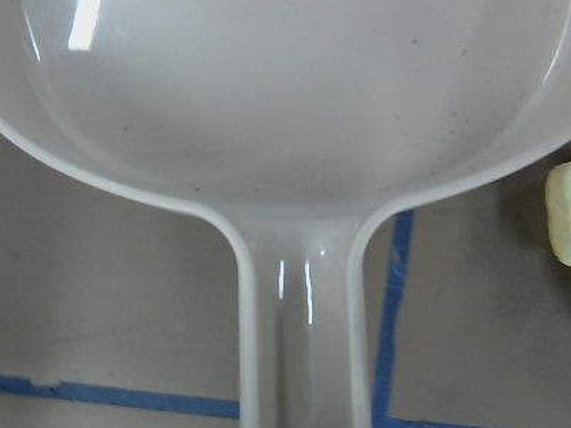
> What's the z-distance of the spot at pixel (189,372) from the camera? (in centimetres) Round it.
Roughly 37cm from the viewpoint.
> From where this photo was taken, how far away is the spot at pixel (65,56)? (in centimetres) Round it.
About 23cm.
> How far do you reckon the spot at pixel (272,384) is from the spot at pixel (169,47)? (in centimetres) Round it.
approx 13cm
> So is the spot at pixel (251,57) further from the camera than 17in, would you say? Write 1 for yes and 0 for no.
0
